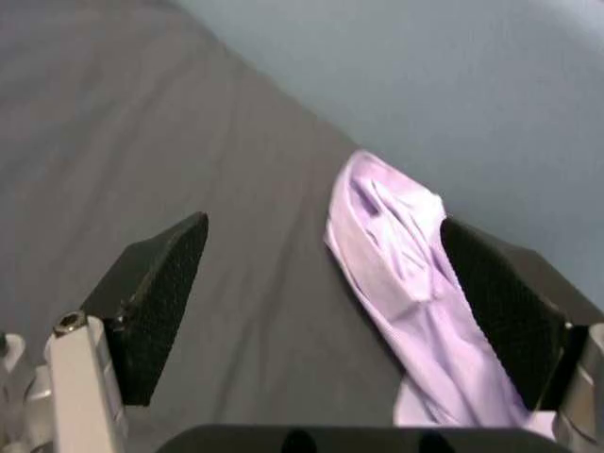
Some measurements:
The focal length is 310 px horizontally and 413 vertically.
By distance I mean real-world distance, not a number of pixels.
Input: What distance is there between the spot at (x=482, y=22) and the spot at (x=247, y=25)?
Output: 19.0 in
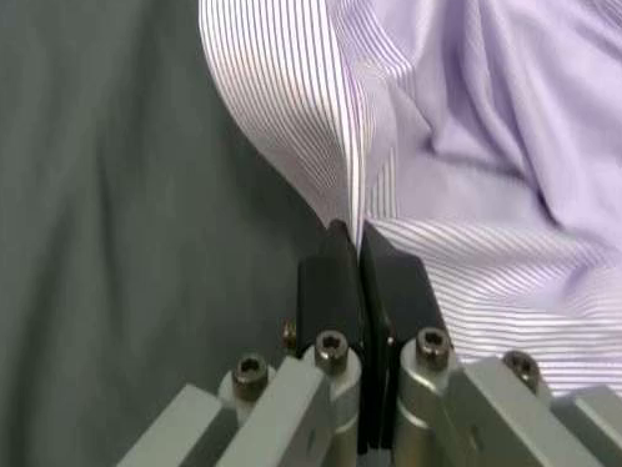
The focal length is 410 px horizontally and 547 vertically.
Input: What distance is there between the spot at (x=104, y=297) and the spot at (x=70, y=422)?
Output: 1.7 in
